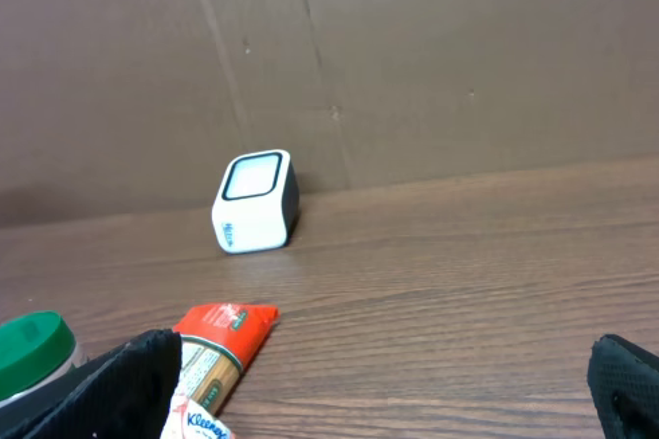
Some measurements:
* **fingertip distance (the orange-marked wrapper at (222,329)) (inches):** 11.9
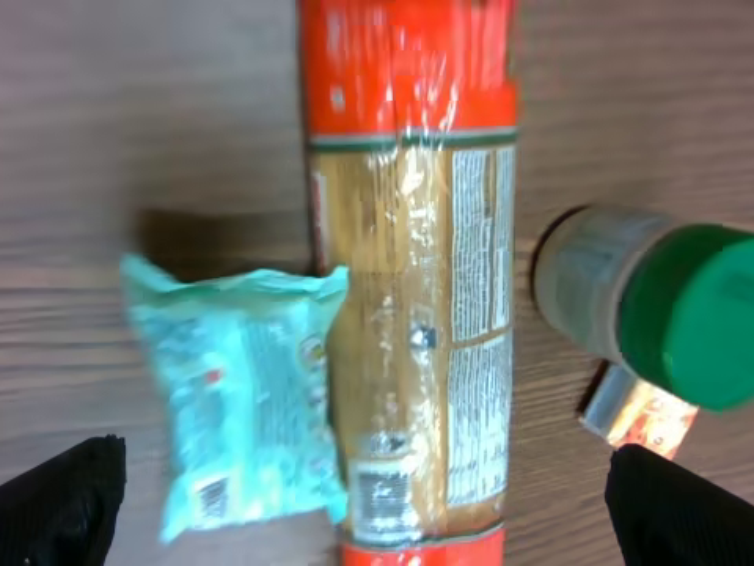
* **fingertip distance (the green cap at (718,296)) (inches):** 5.7
